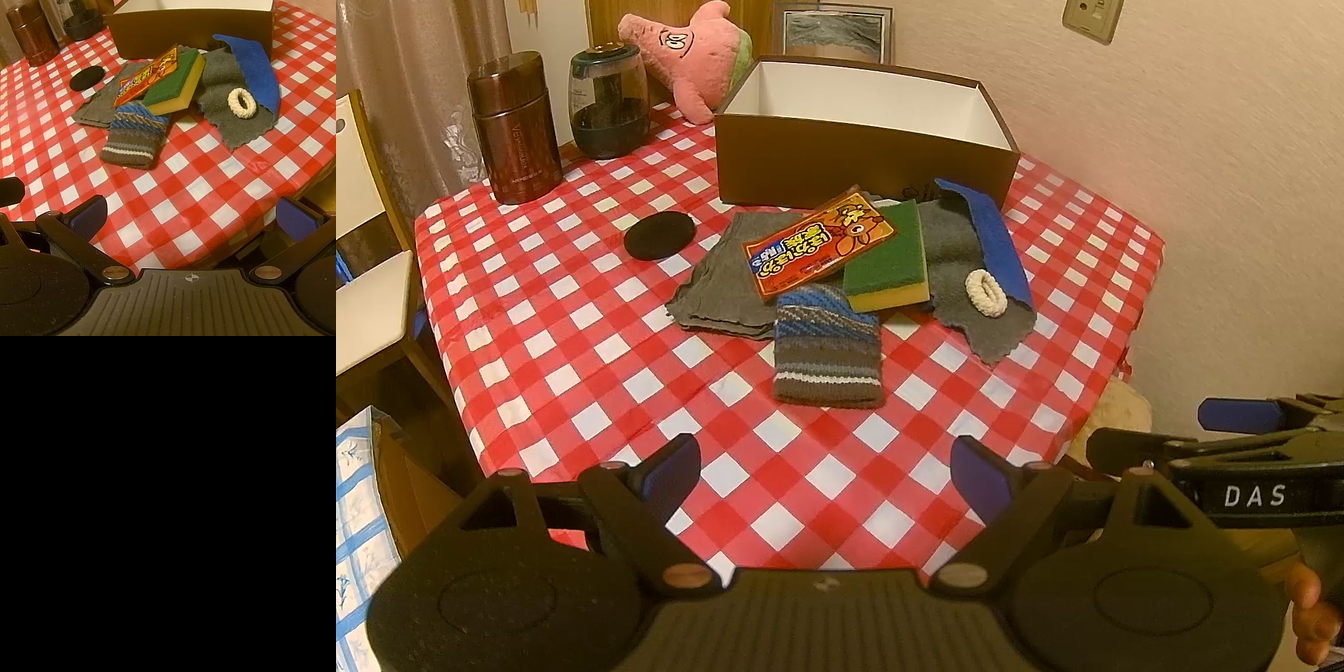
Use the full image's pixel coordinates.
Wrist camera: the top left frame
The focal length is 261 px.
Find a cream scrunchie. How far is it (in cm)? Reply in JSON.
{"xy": [241, 103], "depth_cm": 41.2}
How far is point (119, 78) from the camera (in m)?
0.52
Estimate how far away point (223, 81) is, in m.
0.42
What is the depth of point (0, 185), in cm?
13.5
